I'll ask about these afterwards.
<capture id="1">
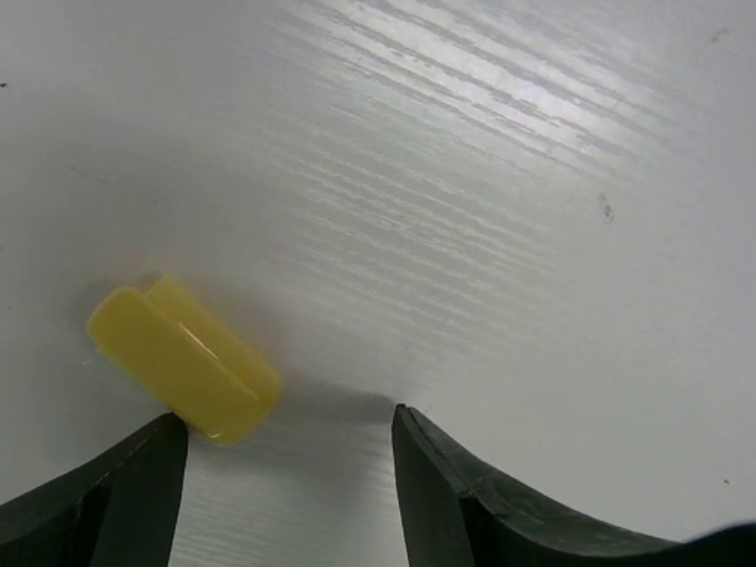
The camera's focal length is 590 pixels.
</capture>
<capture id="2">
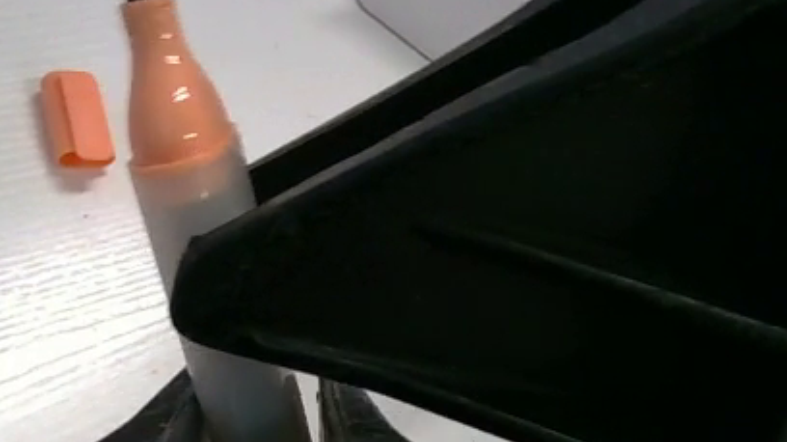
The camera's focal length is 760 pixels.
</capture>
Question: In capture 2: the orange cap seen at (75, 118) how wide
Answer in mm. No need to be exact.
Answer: 22 millimeters

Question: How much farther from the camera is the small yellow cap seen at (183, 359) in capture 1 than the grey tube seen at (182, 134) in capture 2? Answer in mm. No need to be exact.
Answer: 36 millimeters

